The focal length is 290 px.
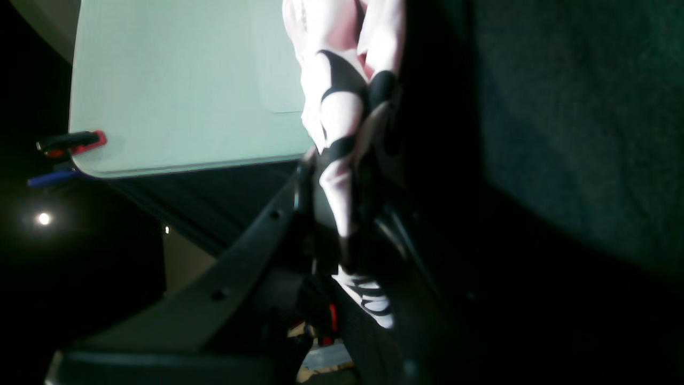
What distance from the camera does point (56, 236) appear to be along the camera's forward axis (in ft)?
6.261

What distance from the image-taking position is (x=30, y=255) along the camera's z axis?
1837 millimetres

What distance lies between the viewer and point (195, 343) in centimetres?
4.8

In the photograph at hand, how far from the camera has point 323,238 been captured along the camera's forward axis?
0.093 meters

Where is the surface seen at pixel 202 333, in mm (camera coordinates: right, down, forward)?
(-24, 24, 49)

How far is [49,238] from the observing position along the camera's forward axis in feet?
6.196

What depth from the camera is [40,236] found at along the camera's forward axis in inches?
73.28

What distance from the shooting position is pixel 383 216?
0.086 meters

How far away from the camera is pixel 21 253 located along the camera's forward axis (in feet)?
5.941

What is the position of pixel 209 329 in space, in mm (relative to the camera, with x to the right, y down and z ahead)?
(-23, 23, 50)

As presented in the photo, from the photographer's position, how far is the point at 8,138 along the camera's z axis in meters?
1.727
